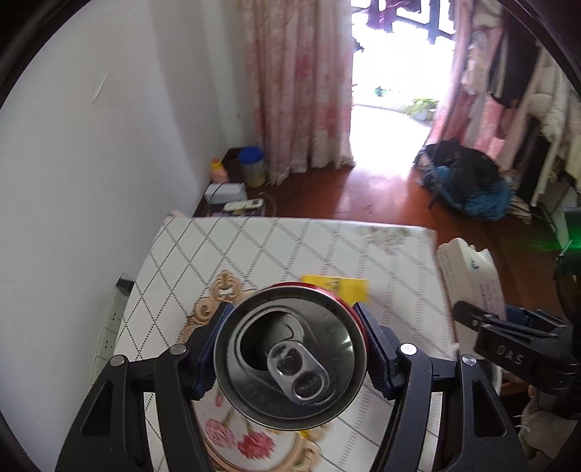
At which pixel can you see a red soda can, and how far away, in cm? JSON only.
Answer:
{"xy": [290, 353], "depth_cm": 7.0}

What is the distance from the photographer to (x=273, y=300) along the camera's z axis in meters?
0.083

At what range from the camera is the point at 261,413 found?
6.8 centimetres

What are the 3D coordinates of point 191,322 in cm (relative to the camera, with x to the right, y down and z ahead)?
(-15.1, 11.4, 29.7)

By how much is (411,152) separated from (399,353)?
1.739 metres

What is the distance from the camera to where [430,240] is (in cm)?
38.2

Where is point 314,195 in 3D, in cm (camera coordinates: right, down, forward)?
(11.0, -25.5, 108.5)

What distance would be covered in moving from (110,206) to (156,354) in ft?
1.377

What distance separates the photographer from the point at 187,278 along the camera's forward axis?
1.121 feet

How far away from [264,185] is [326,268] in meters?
0.888

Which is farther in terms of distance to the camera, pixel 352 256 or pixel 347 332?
pixel 352 256

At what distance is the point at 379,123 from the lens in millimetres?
1710

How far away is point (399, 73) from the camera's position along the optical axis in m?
1.705

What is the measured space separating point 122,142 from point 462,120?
56.51 inches

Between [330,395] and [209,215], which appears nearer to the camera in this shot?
[330,395]

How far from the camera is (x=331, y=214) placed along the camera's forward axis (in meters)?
1.003

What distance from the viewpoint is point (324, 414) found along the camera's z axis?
65mm

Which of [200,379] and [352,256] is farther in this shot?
[352,256]
